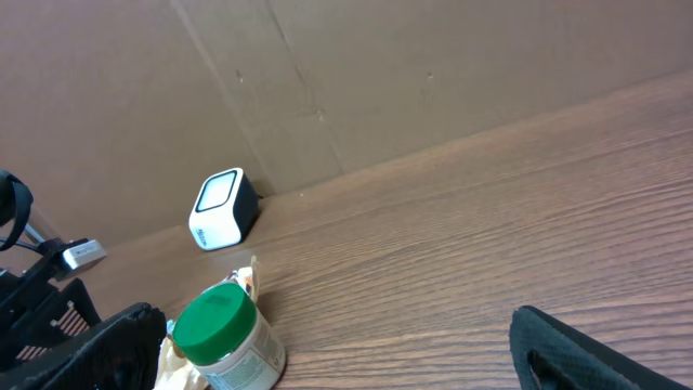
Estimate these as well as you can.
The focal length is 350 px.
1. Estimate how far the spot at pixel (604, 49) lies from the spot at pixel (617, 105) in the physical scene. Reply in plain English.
Around 0.085 m, point to point.
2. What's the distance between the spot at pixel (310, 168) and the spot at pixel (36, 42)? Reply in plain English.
It comes to 0.532 m.
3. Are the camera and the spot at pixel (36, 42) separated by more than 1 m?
No.
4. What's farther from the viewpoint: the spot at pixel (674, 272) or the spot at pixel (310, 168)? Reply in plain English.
The spot at pixel (310, 168), I'd say.
